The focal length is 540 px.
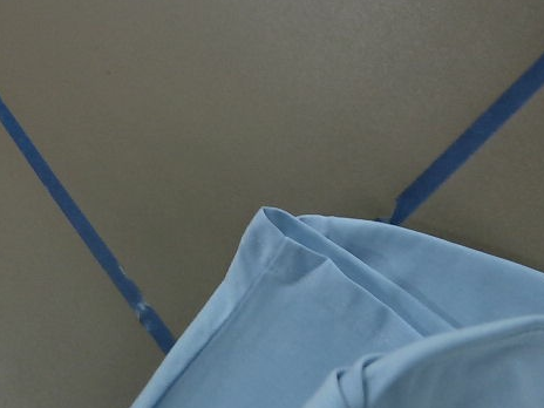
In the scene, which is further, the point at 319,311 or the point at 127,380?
the point at 127,380

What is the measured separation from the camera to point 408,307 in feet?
0.808

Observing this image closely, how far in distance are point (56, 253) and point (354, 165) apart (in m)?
0.187

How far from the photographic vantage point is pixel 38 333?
0.323 m

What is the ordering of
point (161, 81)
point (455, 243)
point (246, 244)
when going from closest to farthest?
point (455, 243), point (246, 244), point (161, 81)

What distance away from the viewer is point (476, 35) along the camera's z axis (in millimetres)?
252

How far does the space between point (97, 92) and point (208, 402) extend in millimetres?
194

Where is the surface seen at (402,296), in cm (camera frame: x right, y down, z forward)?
(5.9, 4.2, 24.8)

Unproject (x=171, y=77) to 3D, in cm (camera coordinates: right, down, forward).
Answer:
(-5.8, -7.4, 31.3)

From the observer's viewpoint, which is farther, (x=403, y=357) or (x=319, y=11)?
(x=319, y=11)

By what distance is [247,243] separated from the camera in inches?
10.99

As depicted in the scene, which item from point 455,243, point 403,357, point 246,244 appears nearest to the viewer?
point 403,357

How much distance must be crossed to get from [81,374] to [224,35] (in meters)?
0.208

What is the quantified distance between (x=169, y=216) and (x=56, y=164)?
9.1 centimetres

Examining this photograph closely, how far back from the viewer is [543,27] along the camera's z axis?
0.242m

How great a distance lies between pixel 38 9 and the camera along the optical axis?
0.362 metres

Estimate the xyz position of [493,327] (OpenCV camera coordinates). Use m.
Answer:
(0.087, 0.048, 0.216)

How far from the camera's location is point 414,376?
217 millimetres

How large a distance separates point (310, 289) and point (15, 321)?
0.189m

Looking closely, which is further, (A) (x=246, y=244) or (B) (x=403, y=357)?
(A) (x=246, y=244)

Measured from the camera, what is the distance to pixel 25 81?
0.356 m

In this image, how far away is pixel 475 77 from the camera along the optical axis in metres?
0.250

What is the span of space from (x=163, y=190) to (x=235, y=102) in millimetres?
64
